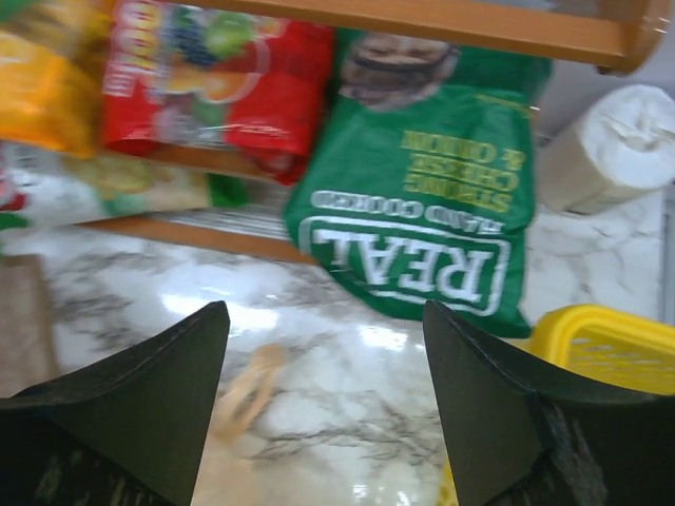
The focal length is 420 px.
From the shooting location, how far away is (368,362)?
45.3cm

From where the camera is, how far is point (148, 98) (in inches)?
10.69

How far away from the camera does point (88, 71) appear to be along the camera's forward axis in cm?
29.2

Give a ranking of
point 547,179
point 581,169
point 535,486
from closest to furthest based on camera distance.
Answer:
point 535,486 → point 581,169 → point 547,179

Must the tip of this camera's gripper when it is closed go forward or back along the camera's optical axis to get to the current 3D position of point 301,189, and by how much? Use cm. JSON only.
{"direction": "forward", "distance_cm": 11.4}

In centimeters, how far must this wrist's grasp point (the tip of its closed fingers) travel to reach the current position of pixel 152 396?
6.9

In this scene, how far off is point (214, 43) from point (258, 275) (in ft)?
0.84

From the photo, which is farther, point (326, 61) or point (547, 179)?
point (547, 179)

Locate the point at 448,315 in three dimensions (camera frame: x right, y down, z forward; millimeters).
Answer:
(33, 18, 125)

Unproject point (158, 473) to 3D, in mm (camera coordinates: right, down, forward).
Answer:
(-41, 50, 93)

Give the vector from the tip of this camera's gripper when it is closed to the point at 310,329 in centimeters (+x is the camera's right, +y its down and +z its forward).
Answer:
(-2.7, 6.3, 31.1)

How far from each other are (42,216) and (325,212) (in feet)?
0.97

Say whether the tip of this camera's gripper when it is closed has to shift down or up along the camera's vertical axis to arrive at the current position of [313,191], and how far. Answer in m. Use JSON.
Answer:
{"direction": "up", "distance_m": 0.060}

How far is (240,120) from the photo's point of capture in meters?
0.26

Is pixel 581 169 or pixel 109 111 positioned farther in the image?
pixel 581 169

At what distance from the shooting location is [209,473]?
423 mm

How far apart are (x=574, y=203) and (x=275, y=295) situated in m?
0.34

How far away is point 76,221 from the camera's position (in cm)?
41.2

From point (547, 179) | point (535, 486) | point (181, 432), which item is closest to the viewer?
point (535, 486)

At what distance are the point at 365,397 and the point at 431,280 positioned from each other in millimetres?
231

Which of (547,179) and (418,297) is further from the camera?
(547,179)

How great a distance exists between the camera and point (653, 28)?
182 mm

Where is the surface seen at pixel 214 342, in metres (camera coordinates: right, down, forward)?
(-0.041, 0.028, 0.134)

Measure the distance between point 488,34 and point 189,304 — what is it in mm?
395

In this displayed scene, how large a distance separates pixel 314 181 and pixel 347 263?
56 mm

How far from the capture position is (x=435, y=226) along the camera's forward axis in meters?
0.27

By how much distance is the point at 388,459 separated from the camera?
436 mm
